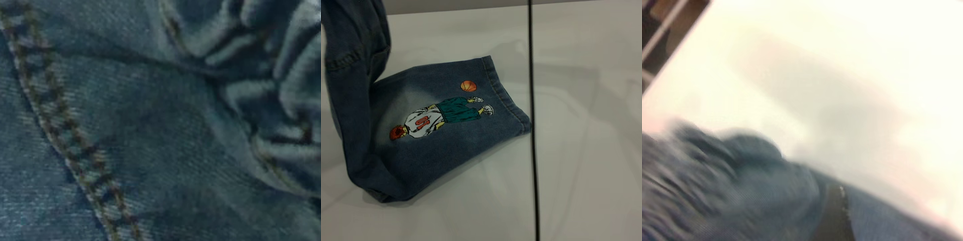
Camera distance of the spot at (51, 153)? -> 164 mm
The spot at (104, 131) is how far from the camera? -> 161 mm
Distance from the spot at (77, 134) to the spot at (88, 154)? -> 5 mm
